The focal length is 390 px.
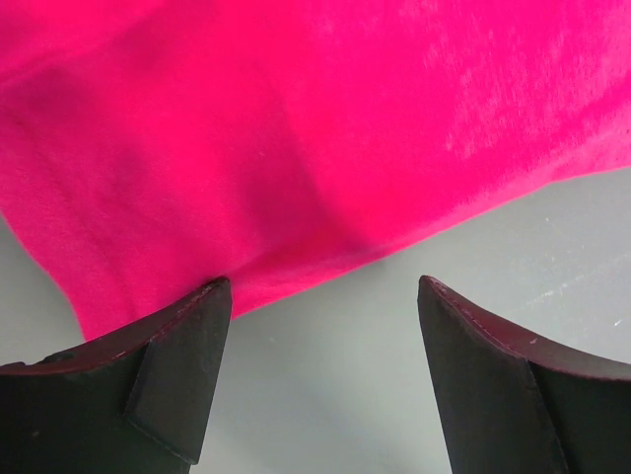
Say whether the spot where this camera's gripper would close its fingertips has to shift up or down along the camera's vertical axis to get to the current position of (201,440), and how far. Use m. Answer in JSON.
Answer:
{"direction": "down", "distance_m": 0.043}

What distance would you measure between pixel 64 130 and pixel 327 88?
0.256 ft

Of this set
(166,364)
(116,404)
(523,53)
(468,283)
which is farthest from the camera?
(468,283)

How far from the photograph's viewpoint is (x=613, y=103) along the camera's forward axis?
12.0cm

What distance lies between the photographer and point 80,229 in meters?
0.126

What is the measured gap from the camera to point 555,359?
71 mm

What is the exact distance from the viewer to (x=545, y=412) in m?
0.063

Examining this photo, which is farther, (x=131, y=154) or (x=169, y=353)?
(x=131, y=154)

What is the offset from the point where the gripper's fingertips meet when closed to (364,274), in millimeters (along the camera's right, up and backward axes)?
(18, 3, -22)

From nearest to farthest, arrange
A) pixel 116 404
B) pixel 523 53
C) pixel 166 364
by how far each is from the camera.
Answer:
pixel 116 404, pixel 166 364, pixel 523 53

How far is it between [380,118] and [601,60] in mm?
69

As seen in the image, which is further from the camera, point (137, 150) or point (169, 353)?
point (137, 150)

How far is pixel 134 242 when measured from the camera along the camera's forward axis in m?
0.129

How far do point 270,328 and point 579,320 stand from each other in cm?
15.9

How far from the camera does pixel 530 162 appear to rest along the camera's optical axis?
4.98 inches

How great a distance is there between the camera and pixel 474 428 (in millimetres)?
93

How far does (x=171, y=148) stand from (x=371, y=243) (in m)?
0.071

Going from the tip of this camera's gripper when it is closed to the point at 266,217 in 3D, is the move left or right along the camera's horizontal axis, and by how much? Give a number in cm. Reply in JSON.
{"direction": "left", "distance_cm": 1.9}

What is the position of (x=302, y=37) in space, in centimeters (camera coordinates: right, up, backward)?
(-0.5, 5.4, -10.2)

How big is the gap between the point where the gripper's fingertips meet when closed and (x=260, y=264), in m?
0.028

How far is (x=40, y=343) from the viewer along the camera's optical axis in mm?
167

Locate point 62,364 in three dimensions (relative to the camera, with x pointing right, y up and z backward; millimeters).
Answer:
(-44, -22, -66)

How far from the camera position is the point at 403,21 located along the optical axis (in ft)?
0.352

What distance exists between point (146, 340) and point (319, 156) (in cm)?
7.0

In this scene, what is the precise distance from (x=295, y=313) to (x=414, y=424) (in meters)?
0.106

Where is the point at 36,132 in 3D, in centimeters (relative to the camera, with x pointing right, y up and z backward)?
(-8.3, 3.1, -11.2)
